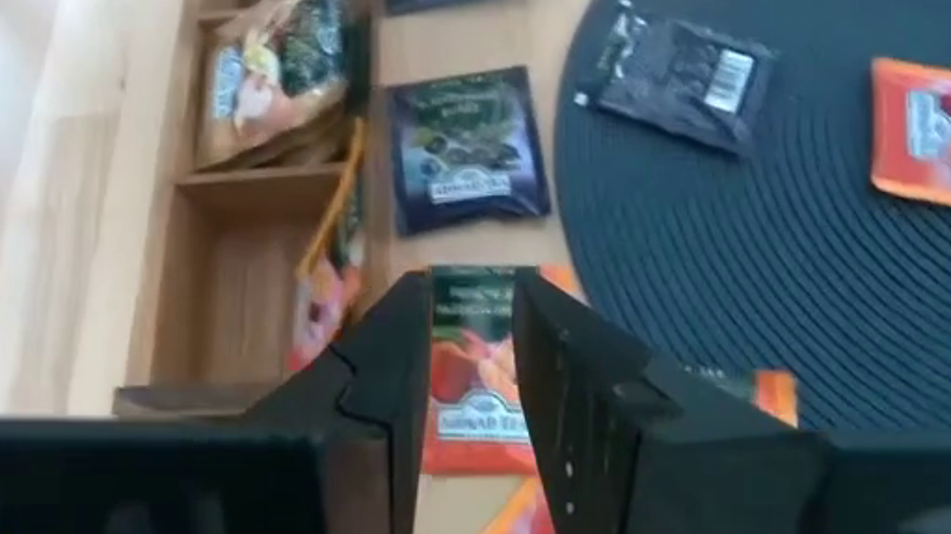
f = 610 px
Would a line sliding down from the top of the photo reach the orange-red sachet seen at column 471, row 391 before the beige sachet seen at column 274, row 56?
no
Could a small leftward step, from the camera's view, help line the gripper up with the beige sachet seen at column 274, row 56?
yes
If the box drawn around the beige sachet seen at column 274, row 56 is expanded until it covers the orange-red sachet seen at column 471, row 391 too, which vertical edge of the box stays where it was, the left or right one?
left
